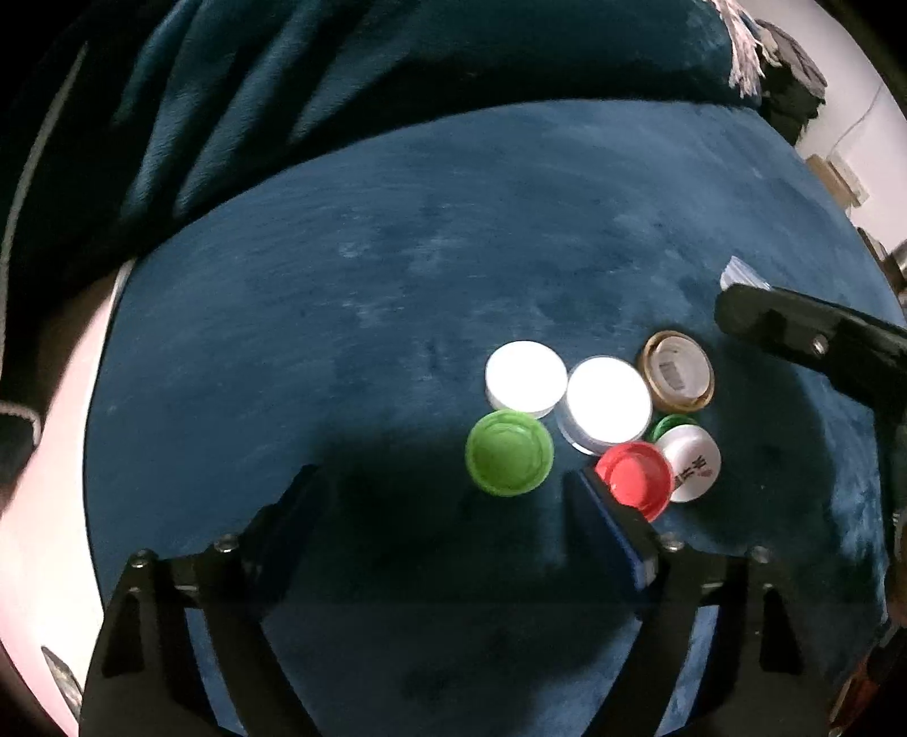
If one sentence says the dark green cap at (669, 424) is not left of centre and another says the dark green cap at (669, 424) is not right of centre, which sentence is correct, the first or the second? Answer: The first.
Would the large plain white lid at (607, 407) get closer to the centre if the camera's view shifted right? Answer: Yes.
